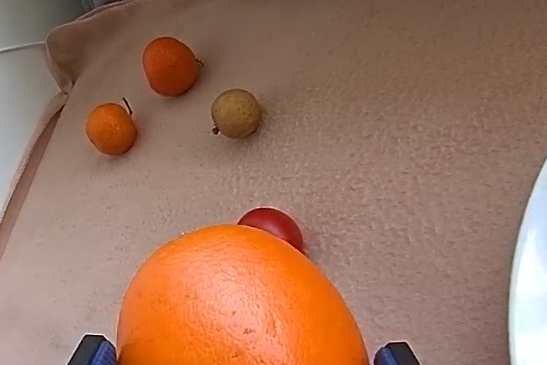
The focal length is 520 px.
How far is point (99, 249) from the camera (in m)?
0.333
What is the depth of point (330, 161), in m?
0.244
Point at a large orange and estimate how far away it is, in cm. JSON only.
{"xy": [238, 344], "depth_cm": 10.4}
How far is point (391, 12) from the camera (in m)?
0.253
